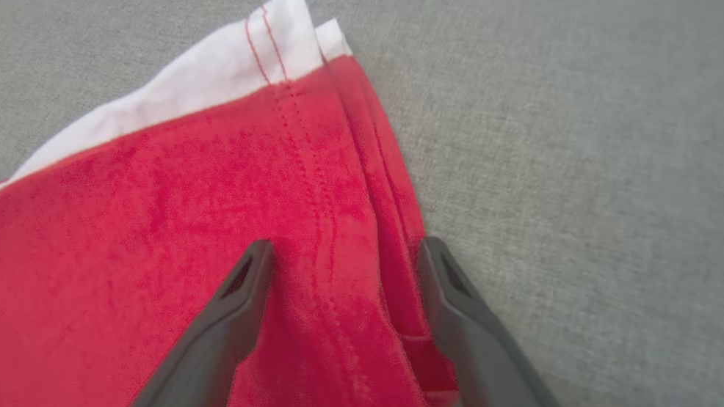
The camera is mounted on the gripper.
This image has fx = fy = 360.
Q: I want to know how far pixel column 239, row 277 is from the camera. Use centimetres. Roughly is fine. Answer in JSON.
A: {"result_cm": 9}
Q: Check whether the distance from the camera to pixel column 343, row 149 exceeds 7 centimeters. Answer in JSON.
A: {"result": true}
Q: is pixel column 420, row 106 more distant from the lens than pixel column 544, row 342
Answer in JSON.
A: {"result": true}
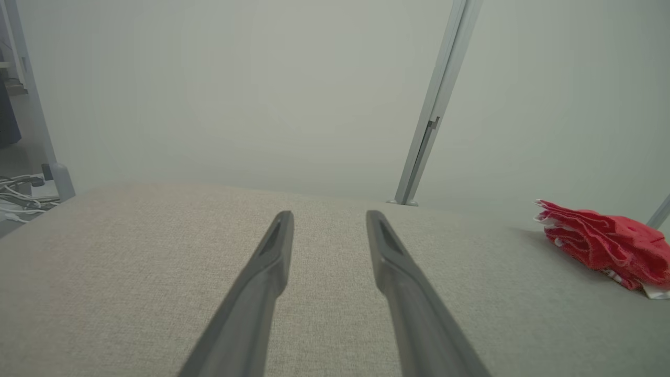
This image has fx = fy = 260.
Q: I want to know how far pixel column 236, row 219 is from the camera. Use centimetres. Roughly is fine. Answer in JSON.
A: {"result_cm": 35}
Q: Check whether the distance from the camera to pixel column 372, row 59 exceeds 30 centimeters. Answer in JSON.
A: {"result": true}
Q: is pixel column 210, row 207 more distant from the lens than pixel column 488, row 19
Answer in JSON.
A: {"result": false}
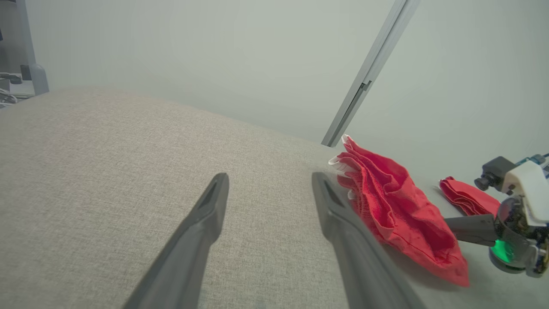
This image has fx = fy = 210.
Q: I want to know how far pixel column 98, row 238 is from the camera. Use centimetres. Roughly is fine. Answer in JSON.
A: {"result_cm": 16}
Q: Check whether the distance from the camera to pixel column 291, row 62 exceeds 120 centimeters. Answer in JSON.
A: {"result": false}
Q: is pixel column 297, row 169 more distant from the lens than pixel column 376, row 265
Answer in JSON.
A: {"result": true}
